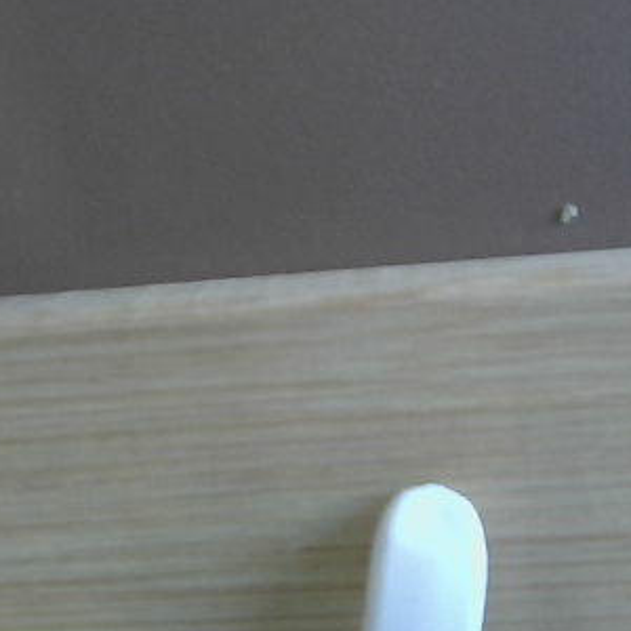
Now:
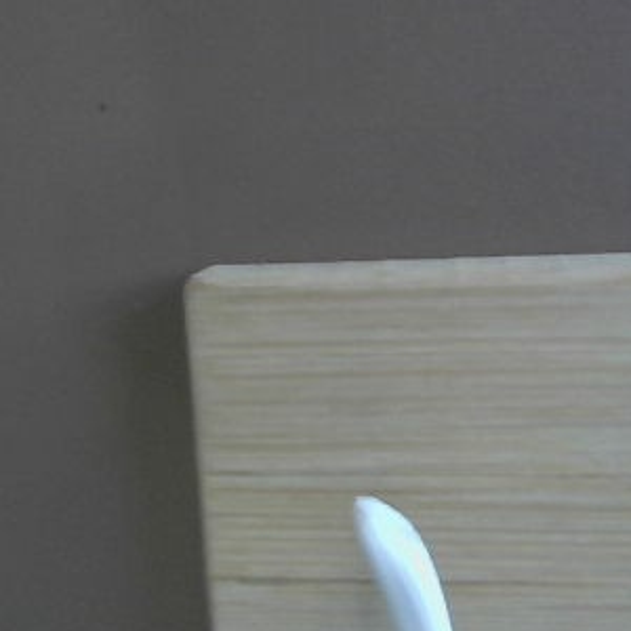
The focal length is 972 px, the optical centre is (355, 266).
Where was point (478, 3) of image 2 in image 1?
out of view
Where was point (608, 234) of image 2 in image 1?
[334, 247]
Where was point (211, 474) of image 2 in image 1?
out of view
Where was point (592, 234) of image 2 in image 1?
[314, 248]
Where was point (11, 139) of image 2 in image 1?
out of view
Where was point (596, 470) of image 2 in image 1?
[319, 542]
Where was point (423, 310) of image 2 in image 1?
[94, 356]
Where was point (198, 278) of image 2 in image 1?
out of view
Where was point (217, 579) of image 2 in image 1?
out of view
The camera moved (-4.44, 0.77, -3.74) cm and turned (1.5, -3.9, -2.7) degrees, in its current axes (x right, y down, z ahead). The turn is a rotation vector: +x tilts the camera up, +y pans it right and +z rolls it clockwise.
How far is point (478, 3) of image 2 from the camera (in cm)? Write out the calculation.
In image 1: out of view, so can't triangulate
Estimated depth ≈ 19.7 cm
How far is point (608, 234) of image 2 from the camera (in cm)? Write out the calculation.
In image 1: (334, 247)
Lens distortion: small
Without the rotation = (334, 247) rotated by (-1.5, 3.9, 2.7) degrees = (400, 273)
Shift in x = 400 - 608 = -208 px
Pixels from centre = 400 - 355 = 45 px
Depth = (focal length · move right - pixels from centre · move ahead) / shift = (972 · (-4.44) - 45 · (-3.74)) / (-208) = (-4315.68 - (-168.3)) / (-208) = -4147.38 / (-208) = 19.9 cm
